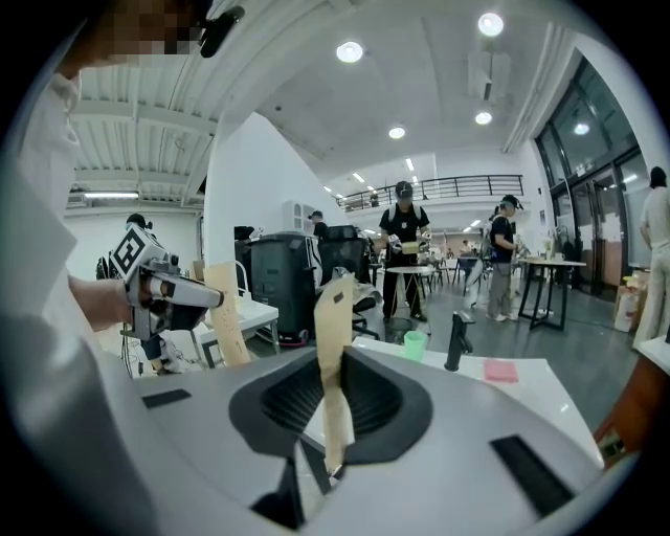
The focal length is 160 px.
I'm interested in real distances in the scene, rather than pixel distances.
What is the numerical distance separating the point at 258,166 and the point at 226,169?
1.366 metres

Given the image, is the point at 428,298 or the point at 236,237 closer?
the point at 236,237

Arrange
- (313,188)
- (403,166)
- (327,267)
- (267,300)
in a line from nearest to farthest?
(267,300) < (327,267) < (313,188) < (403,166)

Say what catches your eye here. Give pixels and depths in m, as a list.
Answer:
- green cup (416,344): 0.404 m

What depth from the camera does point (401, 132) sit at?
3.888m

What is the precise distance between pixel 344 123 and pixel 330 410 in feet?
20.850

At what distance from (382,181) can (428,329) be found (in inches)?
242.01

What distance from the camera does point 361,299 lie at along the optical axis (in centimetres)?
123.1

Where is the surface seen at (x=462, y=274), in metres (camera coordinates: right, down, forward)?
(3.405, 0.178, 3.664)

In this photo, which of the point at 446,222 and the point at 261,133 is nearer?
the point at 261,133

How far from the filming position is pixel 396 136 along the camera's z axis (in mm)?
4098

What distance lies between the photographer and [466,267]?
2932 millimetres

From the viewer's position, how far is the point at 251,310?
93.4cm

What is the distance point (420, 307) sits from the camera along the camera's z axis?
1835 millimetres

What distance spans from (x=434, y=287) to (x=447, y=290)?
34.5 centimetres

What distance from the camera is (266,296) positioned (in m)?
1.374

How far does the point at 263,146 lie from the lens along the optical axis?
7.476ft

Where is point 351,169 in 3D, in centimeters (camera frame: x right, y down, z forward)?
(56.7, -411.6, 590.6)
